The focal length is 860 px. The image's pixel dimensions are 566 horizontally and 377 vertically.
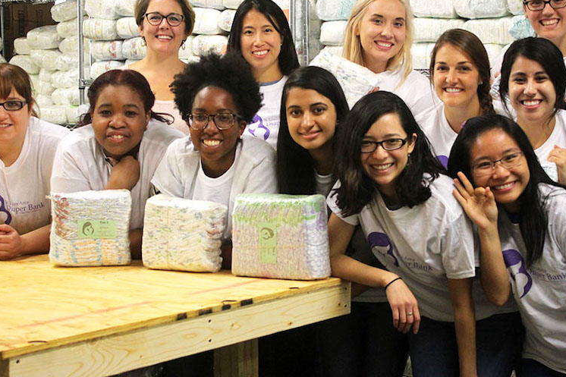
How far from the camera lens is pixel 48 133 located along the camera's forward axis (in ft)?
10.4

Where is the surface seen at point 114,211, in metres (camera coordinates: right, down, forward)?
(-0.52, 0.07, 2.69)

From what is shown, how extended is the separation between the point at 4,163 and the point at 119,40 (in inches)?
85.0

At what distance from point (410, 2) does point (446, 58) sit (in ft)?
4.95

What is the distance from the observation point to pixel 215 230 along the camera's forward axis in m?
2.55

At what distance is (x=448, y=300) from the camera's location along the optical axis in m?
2.53

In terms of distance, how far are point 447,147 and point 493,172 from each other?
0.45 meters

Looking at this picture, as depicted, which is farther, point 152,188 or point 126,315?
point 152,188

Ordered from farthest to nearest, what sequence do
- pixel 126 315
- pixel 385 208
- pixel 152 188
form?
pixel 152 188
pixel 385 208
pixel 126 315

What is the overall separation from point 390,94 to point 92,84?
1.05 m

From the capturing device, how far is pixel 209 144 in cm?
264

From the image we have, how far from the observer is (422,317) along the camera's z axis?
2584 mm

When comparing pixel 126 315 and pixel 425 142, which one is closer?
pixel 126 315

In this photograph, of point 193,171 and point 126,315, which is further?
point 193,171

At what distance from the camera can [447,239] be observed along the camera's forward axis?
2369 millimetres

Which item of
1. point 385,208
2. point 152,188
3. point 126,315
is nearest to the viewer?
point 126,315

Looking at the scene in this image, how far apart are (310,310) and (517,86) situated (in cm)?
93

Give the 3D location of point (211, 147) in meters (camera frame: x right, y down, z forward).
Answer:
(-0.22, -0.12, 2.65)

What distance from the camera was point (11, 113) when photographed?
3031 mm

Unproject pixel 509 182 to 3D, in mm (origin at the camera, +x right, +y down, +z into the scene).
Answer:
(618, -17, 2337)

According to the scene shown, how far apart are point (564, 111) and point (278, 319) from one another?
3.66 ft

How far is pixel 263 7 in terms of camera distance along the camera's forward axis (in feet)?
10.5

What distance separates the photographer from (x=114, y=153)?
2901 millimetres
